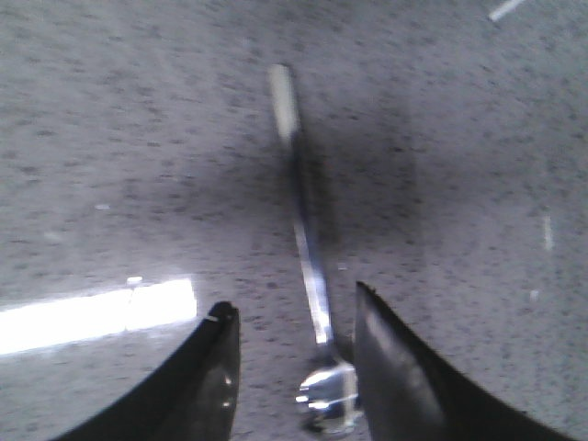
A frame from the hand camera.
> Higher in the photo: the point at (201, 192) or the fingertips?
The point at (201, 192)
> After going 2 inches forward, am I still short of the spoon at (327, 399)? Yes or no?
Yes
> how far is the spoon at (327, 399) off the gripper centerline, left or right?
Right 0.014 meters
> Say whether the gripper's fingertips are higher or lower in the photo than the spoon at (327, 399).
Higher
